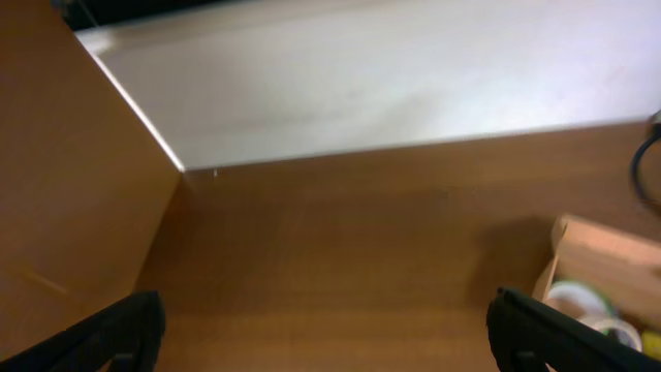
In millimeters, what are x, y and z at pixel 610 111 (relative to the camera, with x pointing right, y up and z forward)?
(648, 175, 772)

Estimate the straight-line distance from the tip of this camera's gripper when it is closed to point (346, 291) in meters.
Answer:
0.57

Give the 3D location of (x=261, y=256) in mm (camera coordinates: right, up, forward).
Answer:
(-152, -152, 725)

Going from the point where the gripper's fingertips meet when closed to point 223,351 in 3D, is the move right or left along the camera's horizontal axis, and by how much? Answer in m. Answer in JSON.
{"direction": "left", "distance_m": 0.197}

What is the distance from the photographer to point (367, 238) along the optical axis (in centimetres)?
70.7

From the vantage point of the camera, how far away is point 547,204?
68.4cm

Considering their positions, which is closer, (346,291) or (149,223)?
(346,291)

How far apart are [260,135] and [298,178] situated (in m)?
0.15

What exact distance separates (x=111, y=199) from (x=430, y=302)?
2.215 ft

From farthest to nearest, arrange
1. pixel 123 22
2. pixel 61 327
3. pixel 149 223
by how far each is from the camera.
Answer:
pixel 149 223 → pixel 123 22 → pixel 61 327

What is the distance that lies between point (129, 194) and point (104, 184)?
0.230 ft

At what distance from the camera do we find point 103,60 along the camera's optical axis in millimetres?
714

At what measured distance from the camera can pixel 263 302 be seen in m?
0.66

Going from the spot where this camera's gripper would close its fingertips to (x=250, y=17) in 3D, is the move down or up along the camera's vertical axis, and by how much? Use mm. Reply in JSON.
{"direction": "up", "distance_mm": 359}

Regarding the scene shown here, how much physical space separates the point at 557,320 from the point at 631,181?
2.745ft

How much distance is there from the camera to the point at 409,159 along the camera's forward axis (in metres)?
0.83

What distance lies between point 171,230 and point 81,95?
1.139 ft

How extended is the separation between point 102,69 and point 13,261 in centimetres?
42.5

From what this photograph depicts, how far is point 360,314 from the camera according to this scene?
0.61 meters

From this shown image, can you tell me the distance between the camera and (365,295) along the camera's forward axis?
629 millimetres

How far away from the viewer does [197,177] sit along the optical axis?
36.63 inches

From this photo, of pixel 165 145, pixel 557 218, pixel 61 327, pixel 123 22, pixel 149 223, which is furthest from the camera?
pixel 165 145

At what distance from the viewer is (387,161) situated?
84.0 centimetres

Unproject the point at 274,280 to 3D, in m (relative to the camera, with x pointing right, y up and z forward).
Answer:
(-0.118, -0.191, 0.682)

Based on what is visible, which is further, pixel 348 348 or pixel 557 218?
pixel 557 218

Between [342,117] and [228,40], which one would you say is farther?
[342,117]

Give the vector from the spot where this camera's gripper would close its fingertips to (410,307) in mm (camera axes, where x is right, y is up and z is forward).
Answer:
(141, -182, 503)
